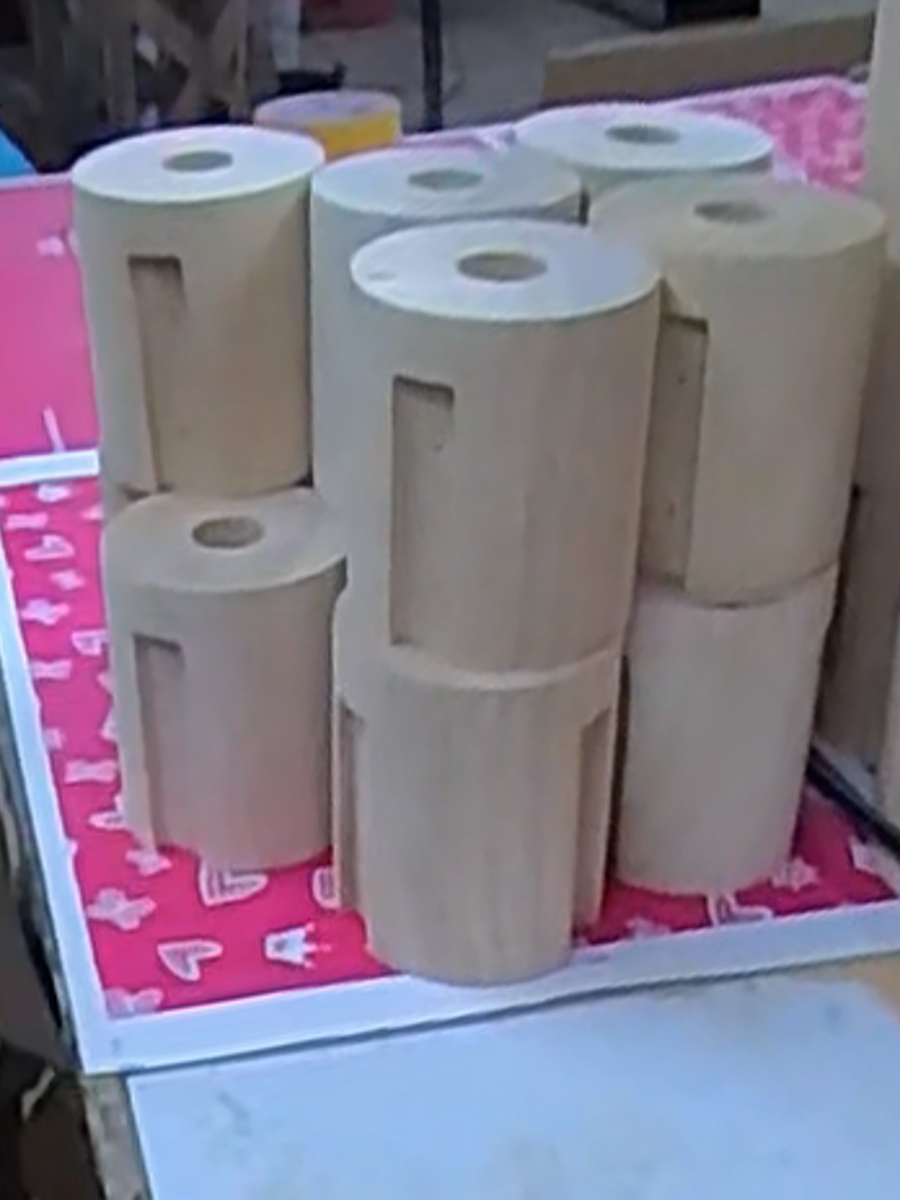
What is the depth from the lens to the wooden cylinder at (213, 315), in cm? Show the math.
Opposite edges: (198, 125), (196, 498)
Actual size across the view ≈ 12.5 cm
Size in pixels = √((198 − 196)² + (498 − 125)²) = 373 px
Focal length ≈ 1870 px
Depth = focal length × actual size / size in pixels = 1870 × 12.5 / 373 = 62.7 cm
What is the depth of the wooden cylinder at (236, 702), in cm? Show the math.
Opposite edges: (218, 499), (238, 871)
Actual size across the view ≈ 11.9 cm
Size in pixels = √((238 − 218)² + (871 − 499)²) = 373 px
Depth = focal length × actual size / size in pixels = 1870 × 11.9 / 373 = 59.7 cm
